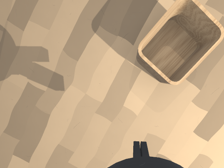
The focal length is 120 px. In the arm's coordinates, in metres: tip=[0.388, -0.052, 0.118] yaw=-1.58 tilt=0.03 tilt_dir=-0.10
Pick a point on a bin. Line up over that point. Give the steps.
Bin: at (179, 41)
Going straight down, the gripper lands at: (136, 119)
Offset right in the picture ≈ 0.069 m
Offset up in the picture ≈ 0.138 m
Picture right, in the arm's axes = (cos(yaw), sin(yaw)) = (cos(-1.58), sin(-1.58)) = (-0.009, -1.000)
Picture up, in the arm's axes = (-sin(yaw), cos(yaw)) = (1.000, -0.009)
Move = offset right · picture right + offset up · picture up = 0.069 · (-0.009, -1.000) + 0.138 · (1.000, -0.009) = (0.137, -0.070) m
Goal = tip + move = (0.388, -0.052) + (0.137, -0.070) = (0.525, -0.122) m
Distance to move = √(0.137² + (-0.070)²) = 0.154 m
Already lined up (within 0.02 m)? 0.154 ≥ 0.02, so no
